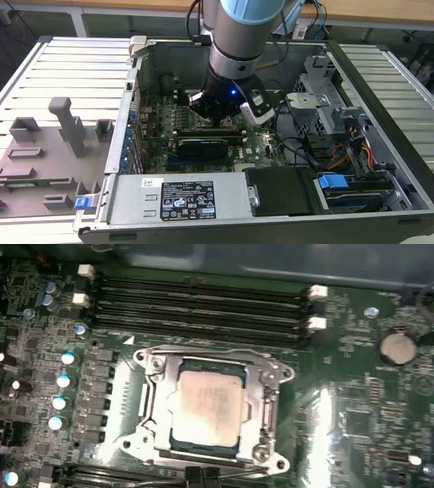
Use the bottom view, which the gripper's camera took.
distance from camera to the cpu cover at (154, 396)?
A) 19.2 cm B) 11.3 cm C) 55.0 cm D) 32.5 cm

A

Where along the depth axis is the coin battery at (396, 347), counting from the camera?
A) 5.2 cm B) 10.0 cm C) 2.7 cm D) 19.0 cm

D

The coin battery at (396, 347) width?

2.0 cm

